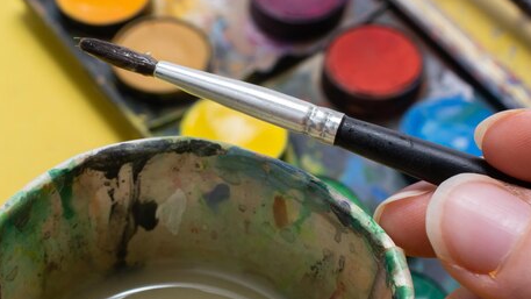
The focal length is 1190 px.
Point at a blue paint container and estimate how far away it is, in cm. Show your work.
Position in the image: (446, 122)
Edges: (402, 119), (490, 114)
Span in the image = √((490 - 402)² + (119 - 114)²) = 88 px
Actual span ≈ 2.2 cm
Distance from the camera = focal length × actual span / span in the image = 1190 × 2.2 / 88 = 29.8 cm
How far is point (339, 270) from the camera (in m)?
0.191
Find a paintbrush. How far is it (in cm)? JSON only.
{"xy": [305, 119], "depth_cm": 18.7}
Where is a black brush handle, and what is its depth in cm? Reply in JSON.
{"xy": [414, 154], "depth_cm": 18.6}
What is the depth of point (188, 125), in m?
0.292
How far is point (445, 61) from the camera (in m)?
0.308
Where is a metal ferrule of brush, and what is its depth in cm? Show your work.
Position in the image: (256, 101)
Edges: (156, 69), (337, 127)
Span in the image = √((337 - 156)² + (127 - 69)²) = 190 px
Actual span ≈ 3.0 cm
Distance from the camera = focal length × actual span / span in the image = 1190 × 3.0 / 190 = 18.8 cm
